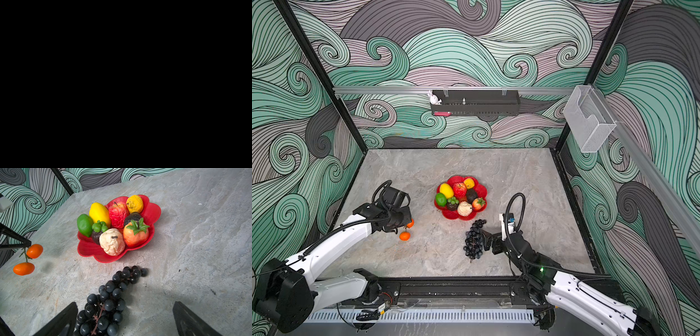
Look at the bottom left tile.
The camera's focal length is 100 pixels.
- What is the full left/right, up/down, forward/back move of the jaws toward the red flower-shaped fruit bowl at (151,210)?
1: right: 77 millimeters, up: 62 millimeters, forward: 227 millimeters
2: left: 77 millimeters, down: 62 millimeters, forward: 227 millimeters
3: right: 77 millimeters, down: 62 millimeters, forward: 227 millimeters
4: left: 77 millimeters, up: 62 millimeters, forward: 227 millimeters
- 1
